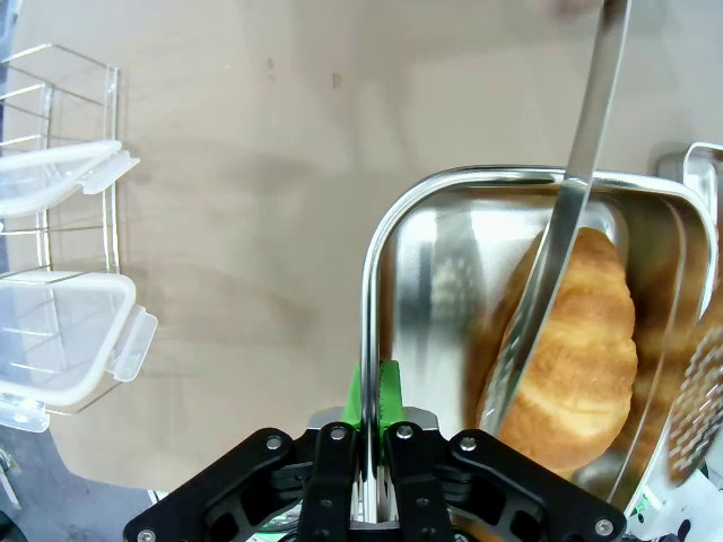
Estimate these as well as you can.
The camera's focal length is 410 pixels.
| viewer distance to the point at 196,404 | 14.3 inches. |
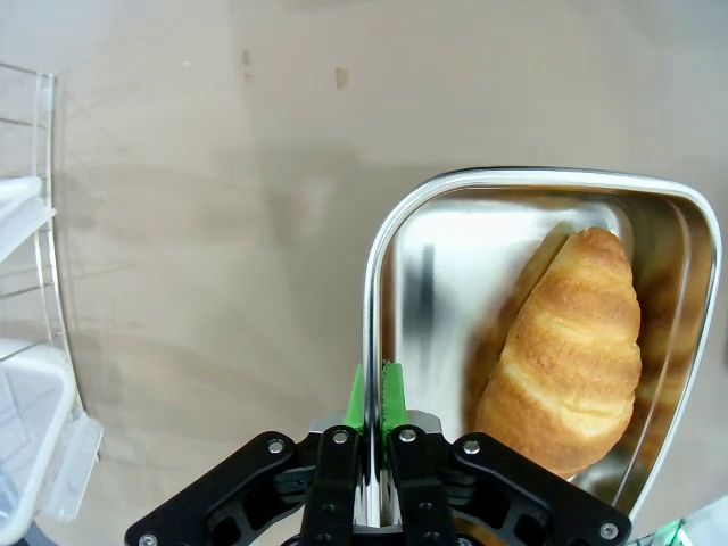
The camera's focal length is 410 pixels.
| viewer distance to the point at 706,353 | 9.8 inches. |
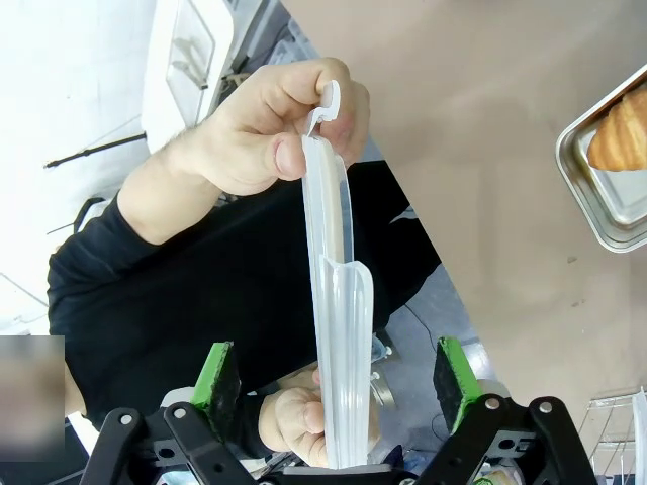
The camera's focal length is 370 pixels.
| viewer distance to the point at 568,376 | 15.4 inches. |
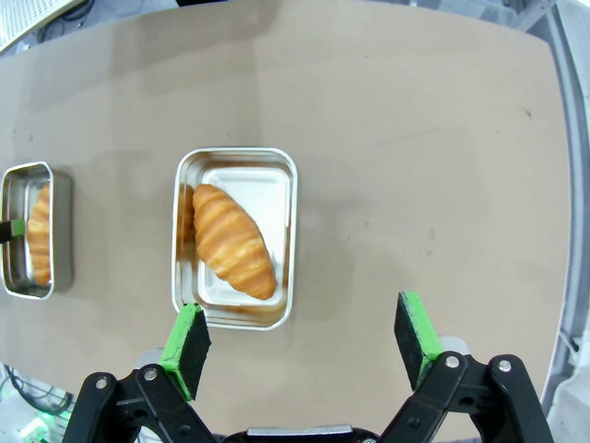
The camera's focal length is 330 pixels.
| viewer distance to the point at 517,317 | 14.7 inches. |
